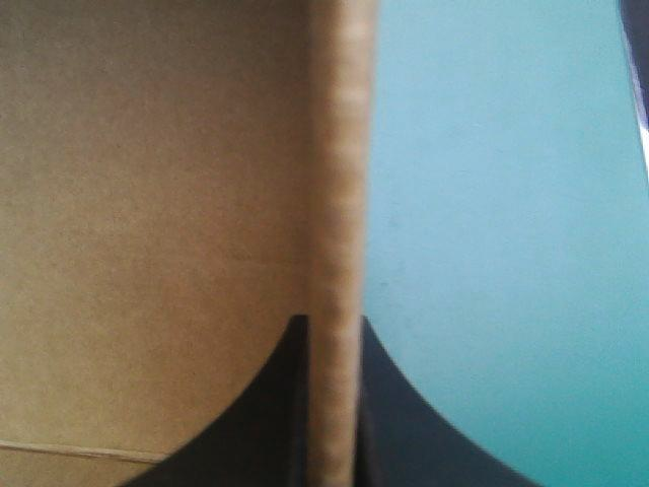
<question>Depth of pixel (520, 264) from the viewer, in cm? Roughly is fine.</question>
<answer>32 centimetres</answer>
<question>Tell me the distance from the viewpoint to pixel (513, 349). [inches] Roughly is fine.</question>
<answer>12 inches</answer>
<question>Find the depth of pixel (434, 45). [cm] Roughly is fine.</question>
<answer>32 centimetres</answer>
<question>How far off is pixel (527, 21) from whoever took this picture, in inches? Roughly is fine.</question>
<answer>13 inches</answer>
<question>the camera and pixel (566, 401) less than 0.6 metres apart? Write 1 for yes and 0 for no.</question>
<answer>1</answer>
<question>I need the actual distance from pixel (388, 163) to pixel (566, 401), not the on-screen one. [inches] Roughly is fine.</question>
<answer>7 inches</answer>
